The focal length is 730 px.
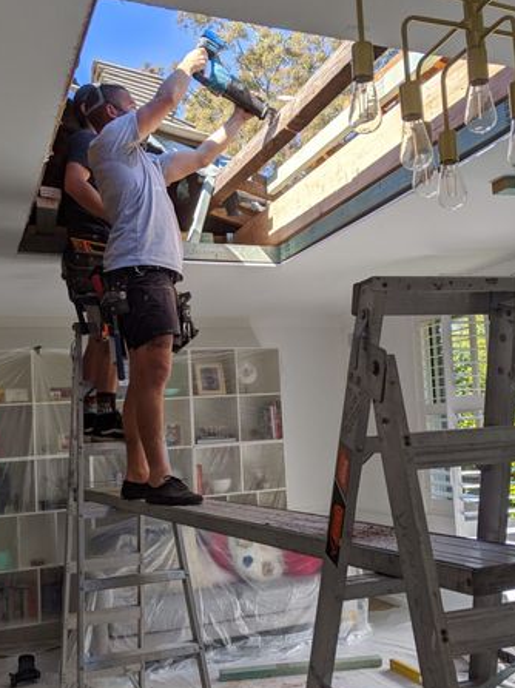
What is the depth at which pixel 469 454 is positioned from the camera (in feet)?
3.91

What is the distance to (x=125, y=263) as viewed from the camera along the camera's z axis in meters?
2.30

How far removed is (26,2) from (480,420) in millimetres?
3693

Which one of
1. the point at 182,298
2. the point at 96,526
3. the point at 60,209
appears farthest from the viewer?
the point at 96,526

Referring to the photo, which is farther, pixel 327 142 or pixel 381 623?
pixel 381 623

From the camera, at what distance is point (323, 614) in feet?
4.45

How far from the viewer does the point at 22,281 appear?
4.11 metres

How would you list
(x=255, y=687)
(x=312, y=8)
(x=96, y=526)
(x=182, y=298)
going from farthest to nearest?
(x=96, y=526) → (x=255, y=687) → (x=182, y=298) → (x=312, y=8)

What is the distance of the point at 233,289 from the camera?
186 inches

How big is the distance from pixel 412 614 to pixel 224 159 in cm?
293

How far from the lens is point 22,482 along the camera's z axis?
5090 millimetres

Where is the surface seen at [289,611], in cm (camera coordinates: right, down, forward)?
(21, 178, 474)

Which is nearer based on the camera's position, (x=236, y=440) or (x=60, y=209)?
(x=60, y=209)

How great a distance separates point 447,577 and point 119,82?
2.67 meters

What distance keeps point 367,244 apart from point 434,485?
2.05 m

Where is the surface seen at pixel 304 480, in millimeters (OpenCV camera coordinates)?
(391, 1134, 5965)

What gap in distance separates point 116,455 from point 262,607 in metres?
1.51

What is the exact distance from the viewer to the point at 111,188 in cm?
240

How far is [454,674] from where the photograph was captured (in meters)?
0.99

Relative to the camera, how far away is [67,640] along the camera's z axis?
3695 millimetres

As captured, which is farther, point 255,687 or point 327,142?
point 255,687

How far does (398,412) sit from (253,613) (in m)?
3.89

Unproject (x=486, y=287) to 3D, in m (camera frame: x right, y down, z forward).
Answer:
(0.44, -0.11, 1.39)
